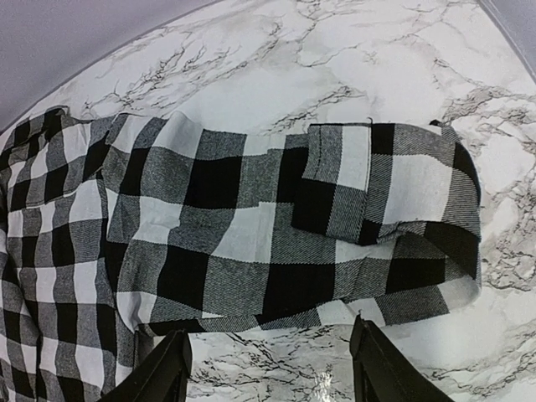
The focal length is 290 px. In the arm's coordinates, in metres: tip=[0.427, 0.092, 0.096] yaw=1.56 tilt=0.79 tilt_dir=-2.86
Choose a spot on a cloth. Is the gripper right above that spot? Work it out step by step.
Cloth: pixel (149, 226)
Spot straight below the gripper: (296, 319)
Error right in the image ~ -0.105 m
Error up in the image ~ 0.062 m
Image right, in the arm's axes = (cos(yaw), sin(yaw)) = (cos(1.56), sin(1.56)) = (0.011, 1.000)
Image up, in the arm's axes = (-sin(yaw), cos(yaw)) = (-1.000, 0.011)
Move = error right * image right + error up * image up = -0.105 * (0.011, 1.000) + 0.062 * (-1.000, 0.011) = (-0.063, -0.104) m
Goal = tip + move = (0.427, 0.092) + (-0.063, -0.104) = (0.364, -0.012) m
Distance to move = sqrt((-0.063)**2 + (-0.104)**2) = 0.122 m
Lined up (within 0.02 m)? 0.122 >= 0.02, so no
